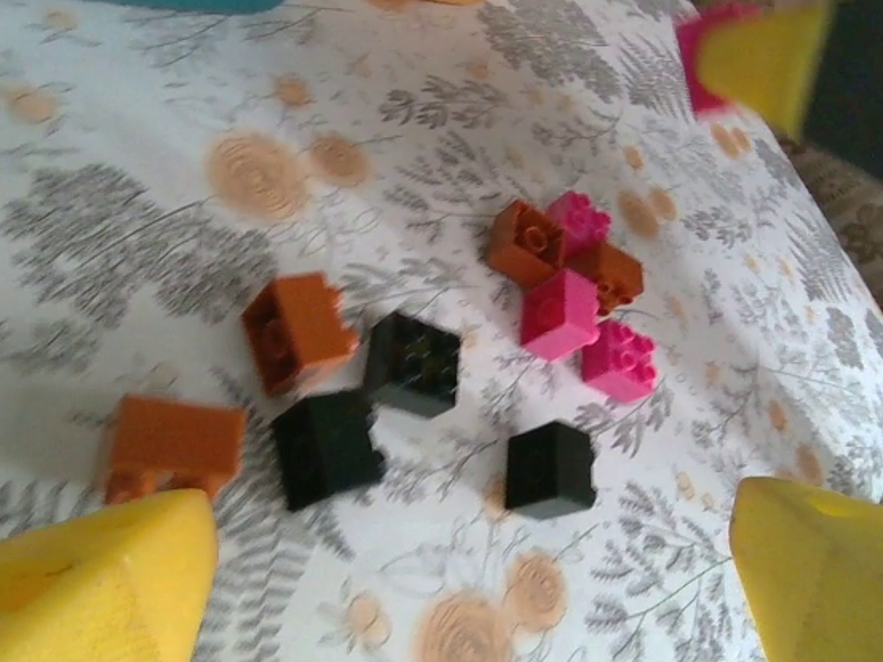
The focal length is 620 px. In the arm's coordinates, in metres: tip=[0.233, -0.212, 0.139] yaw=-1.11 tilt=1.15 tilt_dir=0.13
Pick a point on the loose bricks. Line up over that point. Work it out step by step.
Loose bricks: at (423, 367)
Spot straight below the gripper: (222, 606)
Gap right in the image ≈ 0.052 m
Gap up in the image ≈ 0.080 m
Image right, in the arm's axes = (cos(yaw), sin(yaw)) = (cos(-1.11), sin(-1.11)) = (0.445, -0.896)
Image up, in the arm's axes = (-sin(yaw), cos(yaw)) = (0.896, 0.445)
Move = gap right × image right + gap up × image up = 0.052 × (0.445, -0.896) + 0.080 × (0.896, 0.445) = (0.095, -0.011) m
Goal = tip + move = (0.233, -0.212) + (0.095, -0.011) = (0.328, -0.223) m
Distance to move = √(0.095² + (-0.011)²) = 0.096 m
Lined up already (within 0.02 m)? 0.096 ≥ 0.02, so no
